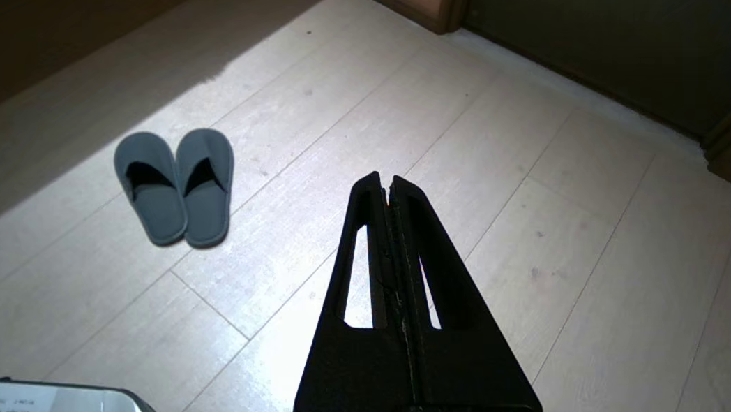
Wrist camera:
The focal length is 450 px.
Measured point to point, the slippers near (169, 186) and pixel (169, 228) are 3.5 inches apart.
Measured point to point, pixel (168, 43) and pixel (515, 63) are 34.1 inches apart.
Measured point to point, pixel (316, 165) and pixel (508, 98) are 19.5 inches apart.
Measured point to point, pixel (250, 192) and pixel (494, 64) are 27.3 inches apart.
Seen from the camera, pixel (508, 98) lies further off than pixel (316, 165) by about 5.9 inches.
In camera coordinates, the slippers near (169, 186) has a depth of 33.2 inches.
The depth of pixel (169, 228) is 31.7 inches.
